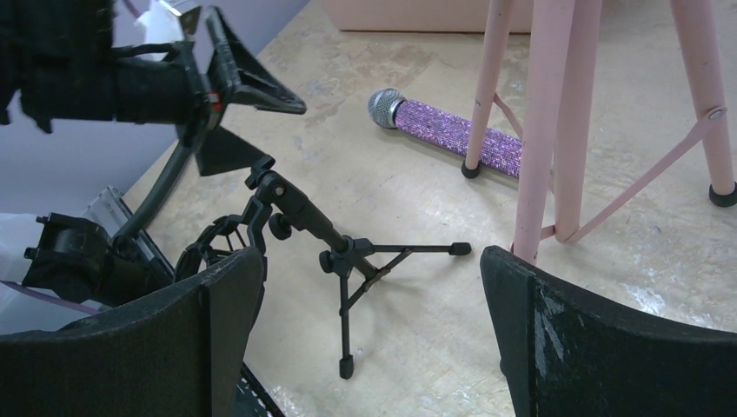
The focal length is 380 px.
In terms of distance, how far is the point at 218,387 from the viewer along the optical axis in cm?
10.8

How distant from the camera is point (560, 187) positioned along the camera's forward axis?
0.880 feet

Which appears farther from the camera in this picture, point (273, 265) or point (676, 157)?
point (273, 265)

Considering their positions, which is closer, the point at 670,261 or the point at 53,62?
the point at 53,62

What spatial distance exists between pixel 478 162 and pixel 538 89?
245 millimetres

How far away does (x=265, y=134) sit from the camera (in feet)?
2.039

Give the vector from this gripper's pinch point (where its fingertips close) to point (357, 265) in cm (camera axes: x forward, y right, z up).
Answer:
(21.9, -1.6, -3.4)

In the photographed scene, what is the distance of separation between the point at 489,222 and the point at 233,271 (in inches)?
12.58

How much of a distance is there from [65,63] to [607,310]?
36.4 centimetres

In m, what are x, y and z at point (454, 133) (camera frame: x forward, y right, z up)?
(0.427, 0.090, 0.092)

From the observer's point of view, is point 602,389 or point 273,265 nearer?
point 602,389

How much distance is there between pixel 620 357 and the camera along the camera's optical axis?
6.6 cm

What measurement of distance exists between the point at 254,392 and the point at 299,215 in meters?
0.237

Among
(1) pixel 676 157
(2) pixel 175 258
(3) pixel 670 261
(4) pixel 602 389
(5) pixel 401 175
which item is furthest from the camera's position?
(2) pixel 175 258

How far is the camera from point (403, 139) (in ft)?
1.631

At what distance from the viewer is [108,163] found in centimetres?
70.8

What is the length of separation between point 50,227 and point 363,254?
0.371 metres

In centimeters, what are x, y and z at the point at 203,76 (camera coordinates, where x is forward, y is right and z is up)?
(34.2, -15.7, 12.6)

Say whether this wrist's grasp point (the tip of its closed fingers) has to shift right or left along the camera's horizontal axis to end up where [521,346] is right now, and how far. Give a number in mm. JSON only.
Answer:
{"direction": "right", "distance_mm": 44}

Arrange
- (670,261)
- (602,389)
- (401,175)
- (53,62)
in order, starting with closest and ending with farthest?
(602,389), (53,62), (670,261), (401,175)

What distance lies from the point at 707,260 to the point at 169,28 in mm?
523

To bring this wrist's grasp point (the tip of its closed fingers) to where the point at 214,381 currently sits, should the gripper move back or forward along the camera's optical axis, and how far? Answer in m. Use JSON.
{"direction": "back", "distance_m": 0.045}

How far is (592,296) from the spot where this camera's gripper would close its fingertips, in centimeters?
7.9

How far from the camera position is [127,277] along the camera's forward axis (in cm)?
49.5

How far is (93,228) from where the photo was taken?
465 millimetres

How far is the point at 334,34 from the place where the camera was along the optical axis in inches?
27.14

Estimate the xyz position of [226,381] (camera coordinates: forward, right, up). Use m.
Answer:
(0.113, -0.045, -0.050)
